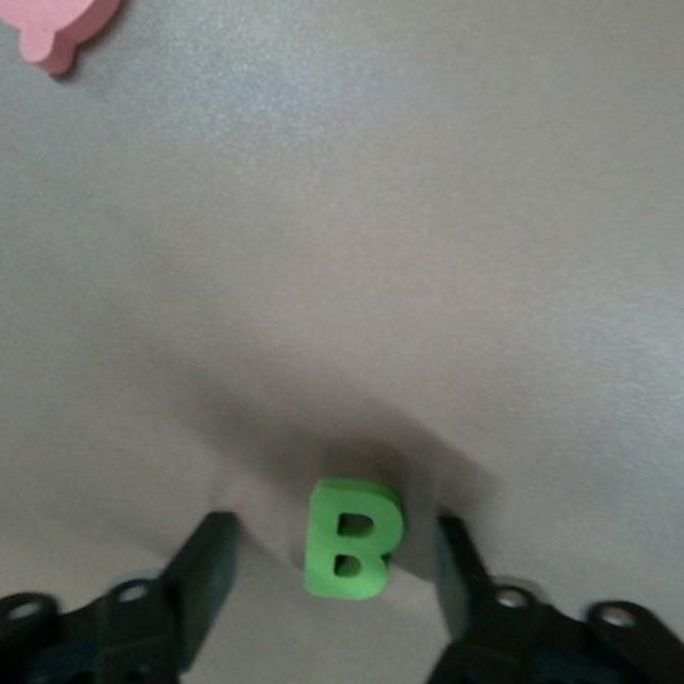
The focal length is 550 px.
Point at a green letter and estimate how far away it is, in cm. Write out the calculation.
Location: (356, 526)
Edge pixels: (349, 599), (360, 480)
Apparent span = √((360 - 349)² + (599 - 480)²) = 120 px
Physical span ≈ 3.2 cm
Depth = focal length × physical span / apparent span = 550 × 3.2 / 120 = 14.7 cm
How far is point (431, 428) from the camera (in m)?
0.146
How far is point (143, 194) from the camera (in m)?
0.137
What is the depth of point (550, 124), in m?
0.131
